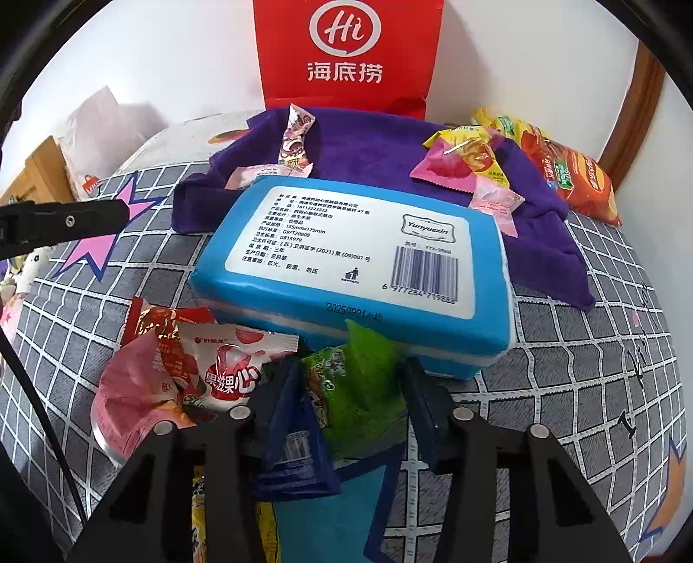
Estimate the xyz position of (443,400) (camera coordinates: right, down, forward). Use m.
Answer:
(0.031, 0.036, 0.083)

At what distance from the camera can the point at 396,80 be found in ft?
0.825

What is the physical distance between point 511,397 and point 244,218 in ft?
0.620

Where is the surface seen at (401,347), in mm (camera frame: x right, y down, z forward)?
(22, 24, 118)

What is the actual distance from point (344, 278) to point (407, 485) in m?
0.112

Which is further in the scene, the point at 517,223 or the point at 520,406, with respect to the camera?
the point at 517,223

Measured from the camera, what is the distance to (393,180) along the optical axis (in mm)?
243

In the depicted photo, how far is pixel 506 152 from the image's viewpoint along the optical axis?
26.6cm

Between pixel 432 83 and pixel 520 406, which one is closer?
pixel 520 406

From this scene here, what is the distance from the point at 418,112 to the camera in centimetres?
29.2

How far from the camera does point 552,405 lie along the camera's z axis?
13.2 centimetres

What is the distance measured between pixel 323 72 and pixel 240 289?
1.028ft

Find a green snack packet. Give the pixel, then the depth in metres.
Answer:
(360, 381), 0.099 metres

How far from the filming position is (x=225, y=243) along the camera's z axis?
12.0 cm

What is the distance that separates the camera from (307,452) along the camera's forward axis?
0.277ft

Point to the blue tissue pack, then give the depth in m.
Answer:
(347, 256), 0.117 m

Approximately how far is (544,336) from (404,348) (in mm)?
130

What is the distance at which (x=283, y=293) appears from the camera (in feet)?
0.357

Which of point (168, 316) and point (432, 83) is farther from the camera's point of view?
point (432, 83)
